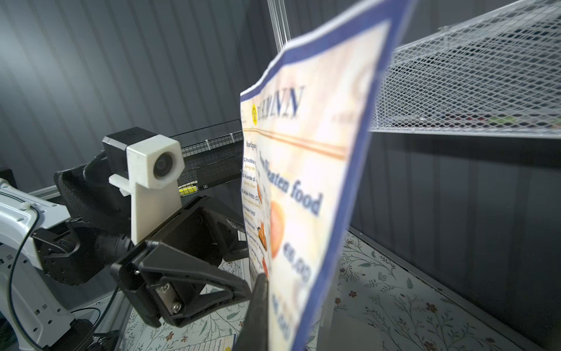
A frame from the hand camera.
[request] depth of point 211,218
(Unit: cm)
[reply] 19.9 cm or so.
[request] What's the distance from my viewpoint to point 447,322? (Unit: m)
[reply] The depth is 0.364 m.
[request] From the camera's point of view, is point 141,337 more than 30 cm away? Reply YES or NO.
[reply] YES.
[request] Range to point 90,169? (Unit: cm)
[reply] Roughly 18.8 cm.
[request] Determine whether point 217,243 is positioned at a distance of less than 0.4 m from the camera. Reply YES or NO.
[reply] YES.
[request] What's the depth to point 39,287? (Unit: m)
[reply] Depth: 0.357 m.
